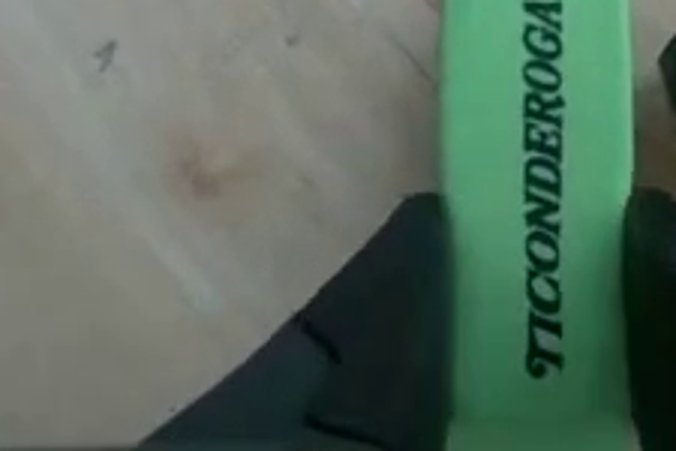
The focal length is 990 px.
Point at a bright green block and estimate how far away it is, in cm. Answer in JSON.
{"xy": [539, 145], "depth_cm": 10.4}
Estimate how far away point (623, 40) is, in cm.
10.7
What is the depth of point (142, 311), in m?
0.111
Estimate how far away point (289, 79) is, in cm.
11.8
